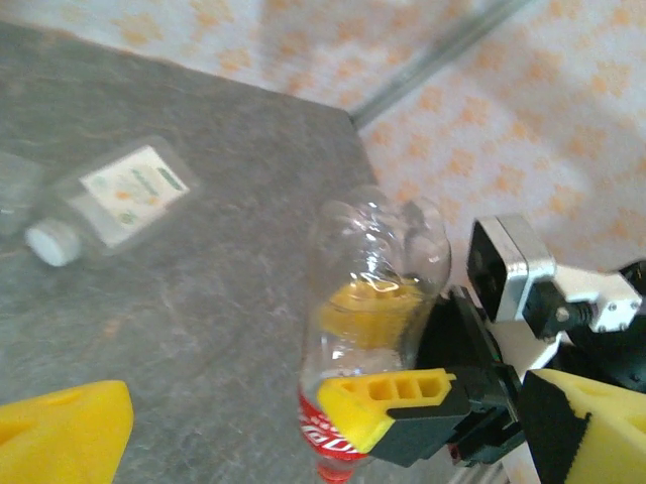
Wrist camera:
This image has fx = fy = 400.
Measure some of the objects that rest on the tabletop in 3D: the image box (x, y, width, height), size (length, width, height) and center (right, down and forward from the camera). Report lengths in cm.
- clear bottle with white cap: [25, 136, 175, 131]; [15.9, 8.5, 5.3]; [-20.7, -3.5, 38.5] cm

